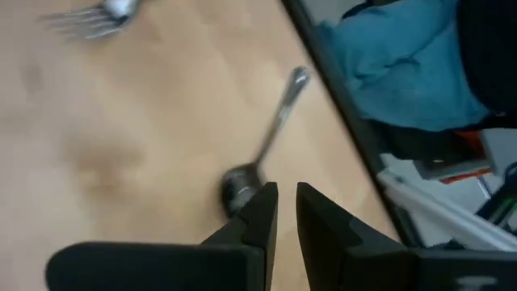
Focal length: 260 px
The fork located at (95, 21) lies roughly 214 millimeters from the fingertips.
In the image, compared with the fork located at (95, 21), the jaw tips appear lower.
